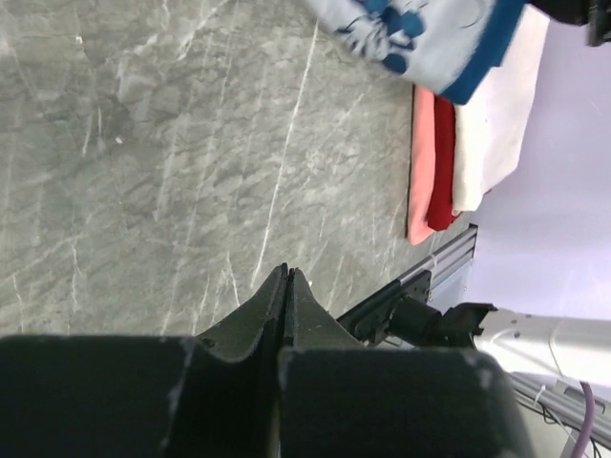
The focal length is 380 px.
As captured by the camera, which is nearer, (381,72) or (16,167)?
(16,167)

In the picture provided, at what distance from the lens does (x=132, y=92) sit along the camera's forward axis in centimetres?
23.1

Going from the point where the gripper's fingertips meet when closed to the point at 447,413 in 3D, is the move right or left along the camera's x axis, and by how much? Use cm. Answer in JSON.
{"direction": "right", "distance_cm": 1.7}

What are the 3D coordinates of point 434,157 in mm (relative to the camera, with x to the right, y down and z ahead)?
(164, -92, 467)

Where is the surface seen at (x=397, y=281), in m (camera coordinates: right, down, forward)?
(0.140, 0.075, 0.558)

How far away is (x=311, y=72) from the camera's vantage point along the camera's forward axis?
32.8 centimetres

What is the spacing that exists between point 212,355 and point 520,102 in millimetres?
600

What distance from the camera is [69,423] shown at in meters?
0.03

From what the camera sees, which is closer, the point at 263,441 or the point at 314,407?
the point at 314,407

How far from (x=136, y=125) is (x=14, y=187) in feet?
0.25

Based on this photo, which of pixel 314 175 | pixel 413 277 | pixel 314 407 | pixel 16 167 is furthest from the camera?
pixel 413 277

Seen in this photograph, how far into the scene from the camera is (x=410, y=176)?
1.621 feet

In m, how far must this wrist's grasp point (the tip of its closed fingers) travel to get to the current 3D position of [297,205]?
0.22

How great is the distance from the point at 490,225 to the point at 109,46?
2.280 ft

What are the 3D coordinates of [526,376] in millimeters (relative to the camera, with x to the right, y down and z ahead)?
(440, 287, 732)

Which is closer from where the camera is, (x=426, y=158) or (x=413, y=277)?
(x=426, y=158)

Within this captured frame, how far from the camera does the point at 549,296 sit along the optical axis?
679mm

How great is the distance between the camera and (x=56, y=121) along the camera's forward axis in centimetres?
20.8

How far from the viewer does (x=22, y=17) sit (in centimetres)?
18.6

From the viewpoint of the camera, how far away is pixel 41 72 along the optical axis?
19.7cm

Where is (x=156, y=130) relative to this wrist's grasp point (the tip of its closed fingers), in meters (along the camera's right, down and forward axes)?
(-0.093, -0.085, 0.099)

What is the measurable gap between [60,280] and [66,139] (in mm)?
87

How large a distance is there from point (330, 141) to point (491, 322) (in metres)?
0.29

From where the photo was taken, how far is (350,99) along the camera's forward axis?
374 millimetres

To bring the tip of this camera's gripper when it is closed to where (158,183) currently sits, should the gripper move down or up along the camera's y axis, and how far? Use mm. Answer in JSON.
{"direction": "up", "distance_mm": 51}

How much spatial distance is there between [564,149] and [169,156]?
0.61m

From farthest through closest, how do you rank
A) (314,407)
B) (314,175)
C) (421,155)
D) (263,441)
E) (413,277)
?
1. (413,277)
2. (421,155)
3. (314,175)
4. (263,441)
5. (314,407)
